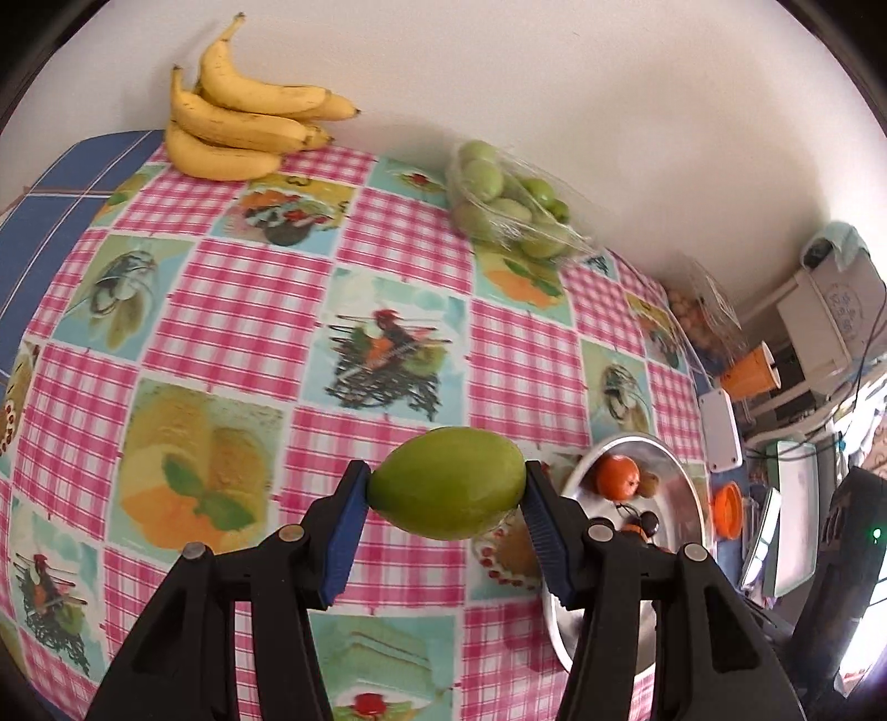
In a depth map where nearer surfaces are rendered brighter, which of the orange lid or the green fruit near 450,484 would appear brighter?
Answer: The green fruit.
If a portrait-mode effect kept the foreground crisp and blurred the background, which of the green fruit near 450,484 or the orange lid would end up sharper?
Answer: The green fruit.
Looking at a transparency of this image from its reverse side, is the orange lid to the right or left?
Answer: Left.
Between saying the orange lid is on the photo's right and saying it is on the photo's left, which is accurate, the second or the first?
Answer: The first.
